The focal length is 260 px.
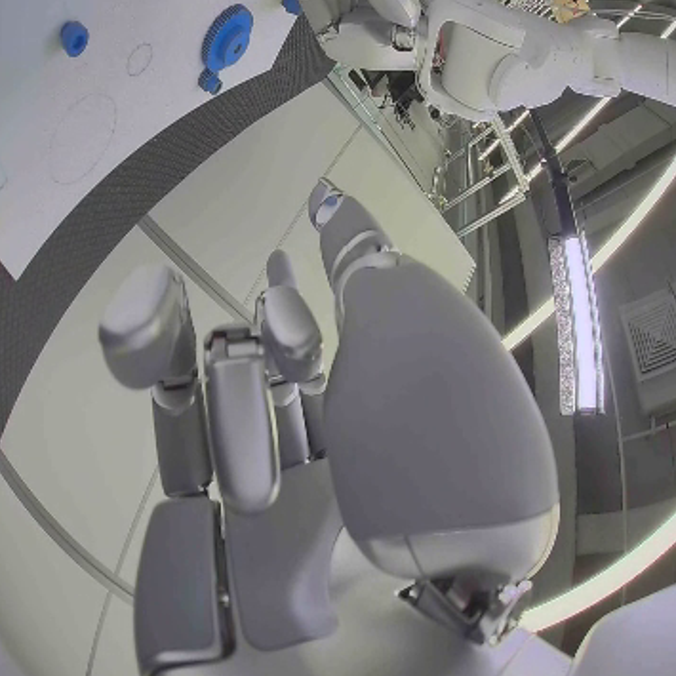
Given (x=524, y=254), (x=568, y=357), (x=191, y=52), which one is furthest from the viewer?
(x=524, y=254)

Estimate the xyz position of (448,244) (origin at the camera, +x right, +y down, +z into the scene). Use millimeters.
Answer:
(614, -409, 1311)

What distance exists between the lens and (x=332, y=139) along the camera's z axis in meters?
1.212

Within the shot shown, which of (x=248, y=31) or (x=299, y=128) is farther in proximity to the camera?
(x=299, y=128)

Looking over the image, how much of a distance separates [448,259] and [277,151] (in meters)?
1.013

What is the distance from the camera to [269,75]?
34.7cm

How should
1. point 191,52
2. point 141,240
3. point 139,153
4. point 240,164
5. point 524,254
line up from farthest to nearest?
1. point 524,254
2. point 240,164
3. point 141,240
4. point 139,153
5. point 191,52

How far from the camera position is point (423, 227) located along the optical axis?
1.257 meters

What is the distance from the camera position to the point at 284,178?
3.692 feet

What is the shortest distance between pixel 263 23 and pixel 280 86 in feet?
0.821

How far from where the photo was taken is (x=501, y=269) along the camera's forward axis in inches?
97.35

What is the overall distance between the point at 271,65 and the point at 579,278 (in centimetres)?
78.4

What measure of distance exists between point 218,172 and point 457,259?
127.8cm

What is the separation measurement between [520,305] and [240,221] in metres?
2.577

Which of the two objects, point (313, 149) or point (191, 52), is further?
point (313, 149)

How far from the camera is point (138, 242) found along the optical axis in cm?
72.6

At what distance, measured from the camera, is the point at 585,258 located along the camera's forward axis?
17.98 inches

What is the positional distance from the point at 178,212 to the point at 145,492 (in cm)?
107.0

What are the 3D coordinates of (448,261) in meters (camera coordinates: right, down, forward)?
(0.618, -0.335, 1.332)

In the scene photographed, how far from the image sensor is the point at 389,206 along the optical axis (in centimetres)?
121.6

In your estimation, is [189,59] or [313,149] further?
[313,149]

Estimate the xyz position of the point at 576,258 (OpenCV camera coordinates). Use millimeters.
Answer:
(615, -151, 476)

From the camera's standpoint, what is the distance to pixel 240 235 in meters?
1.026
